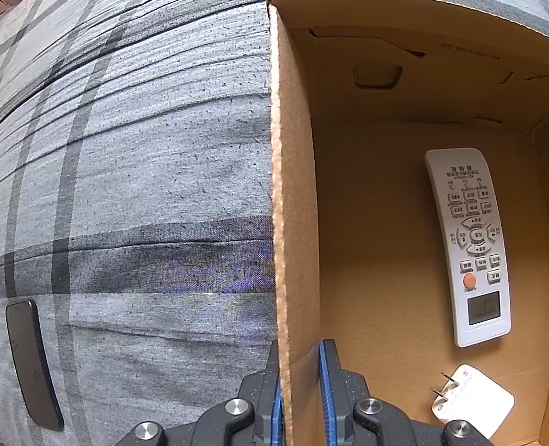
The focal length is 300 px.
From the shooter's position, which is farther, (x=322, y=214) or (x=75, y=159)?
(x=75, y=159)

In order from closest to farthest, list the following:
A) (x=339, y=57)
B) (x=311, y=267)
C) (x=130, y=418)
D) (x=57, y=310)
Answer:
(x=311, y=267) → (x=339, y=57) → (x=130, y=418) → (x=57, y=310)

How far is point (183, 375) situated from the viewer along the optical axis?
0.19 m

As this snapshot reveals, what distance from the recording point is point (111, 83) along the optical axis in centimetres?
27.2

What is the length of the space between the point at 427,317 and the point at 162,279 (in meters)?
0.19

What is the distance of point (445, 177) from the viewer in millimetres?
165

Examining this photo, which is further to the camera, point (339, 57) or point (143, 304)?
point (143, 304)

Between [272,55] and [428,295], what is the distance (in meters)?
0.17

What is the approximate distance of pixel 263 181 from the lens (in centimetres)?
21.3

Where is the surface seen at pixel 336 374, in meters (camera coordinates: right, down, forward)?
(0.020, 0.050, 0.088)

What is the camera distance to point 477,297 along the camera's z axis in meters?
0.15

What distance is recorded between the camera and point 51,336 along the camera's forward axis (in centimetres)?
22.3

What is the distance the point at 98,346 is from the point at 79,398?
0.07m

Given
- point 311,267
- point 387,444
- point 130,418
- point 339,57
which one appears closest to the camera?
point 387,444

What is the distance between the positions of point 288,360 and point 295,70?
0.12 m

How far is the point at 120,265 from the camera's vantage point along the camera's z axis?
0.22m

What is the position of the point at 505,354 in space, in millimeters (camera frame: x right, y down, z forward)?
(172, 90, 153)

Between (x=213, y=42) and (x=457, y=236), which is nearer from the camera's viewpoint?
(x=457, y=236)

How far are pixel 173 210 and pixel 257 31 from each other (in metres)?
0.19

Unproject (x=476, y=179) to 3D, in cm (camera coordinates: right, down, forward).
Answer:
(13.1, -3.5, 16.1)

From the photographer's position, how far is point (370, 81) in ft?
0.54

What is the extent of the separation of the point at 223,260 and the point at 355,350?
111 mm

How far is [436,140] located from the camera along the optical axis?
19.2 centimetres
